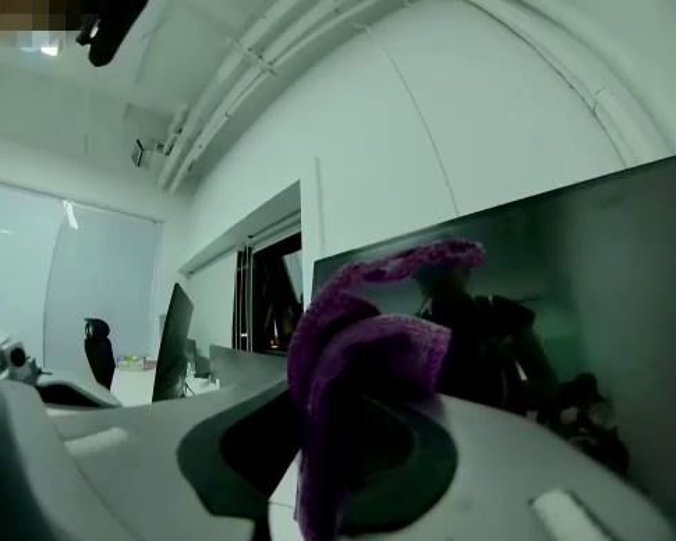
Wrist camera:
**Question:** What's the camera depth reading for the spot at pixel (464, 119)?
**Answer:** Around 0.54 m.

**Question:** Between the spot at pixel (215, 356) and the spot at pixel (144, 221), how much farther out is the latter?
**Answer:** Around 0.86 m.

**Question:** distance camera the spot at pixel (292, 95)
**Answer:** Around 1.21 m.

